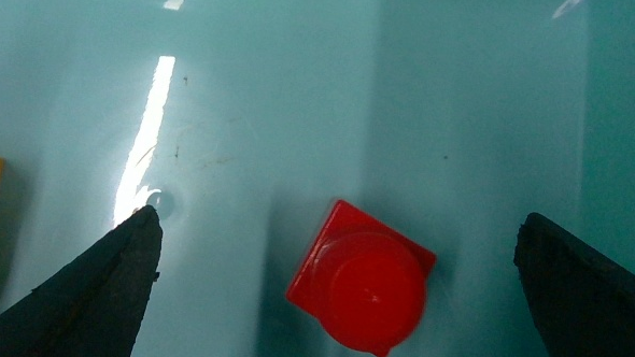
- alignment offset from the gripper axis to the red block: right by 6 mm / down by 13 mm
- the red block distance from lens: 100 mm
